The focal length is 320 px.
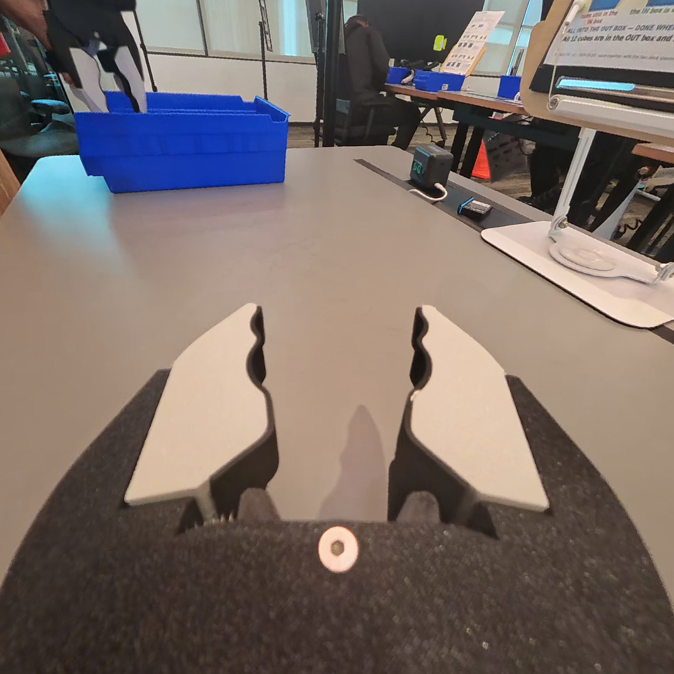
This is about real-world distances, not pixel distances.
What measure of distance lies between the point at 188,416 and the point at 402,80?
10.814 ft

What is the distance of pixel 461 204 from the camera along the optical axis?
49.4 cm

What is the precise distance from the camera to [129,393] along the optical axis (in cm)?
21.6

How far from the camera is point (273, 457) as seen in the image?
77 millimetres

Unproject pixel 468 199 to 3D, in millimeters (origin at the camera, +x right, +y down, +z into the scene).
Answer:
(235, -246, 554)

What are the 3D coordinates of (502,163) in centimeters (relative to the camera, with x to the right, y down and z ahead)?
(134.8, -141.3, 251.6)

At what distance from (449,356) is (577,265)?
39.1 centimetres

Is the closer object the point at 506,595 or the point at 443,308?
the point at 506,595

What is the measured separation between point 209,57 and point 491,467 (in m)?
5.439

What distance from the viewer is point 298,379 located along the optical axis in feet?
0.769

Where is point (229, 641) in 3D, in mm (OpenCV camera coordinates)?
(-13, 38, 41)

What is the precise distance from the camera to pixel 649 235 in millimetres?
1491

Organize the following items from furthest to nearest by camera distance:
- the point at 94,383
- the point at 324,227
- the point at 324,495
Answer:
the point at 324,227
the point at 94,383
the point at 324,495

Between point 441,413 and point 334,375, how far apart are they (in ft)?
0.538

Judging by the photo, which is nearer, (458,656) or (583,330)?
(458,656)

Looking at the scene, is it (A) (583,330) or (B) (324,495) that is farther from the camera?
(A) (583,330)

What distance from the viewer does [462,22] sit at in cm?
368.0

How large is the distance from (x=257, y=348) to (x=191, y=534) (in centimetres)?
5.6

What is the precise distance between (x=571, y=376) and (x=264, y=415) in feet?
0.891

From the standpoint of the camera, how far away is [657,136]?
0.279 meters

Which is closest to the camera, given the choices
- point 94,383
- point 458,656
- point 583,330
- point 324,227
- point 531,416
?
point 458,656

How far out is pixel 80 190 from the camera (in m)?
0.469

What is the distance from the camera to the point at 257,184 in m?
0.540
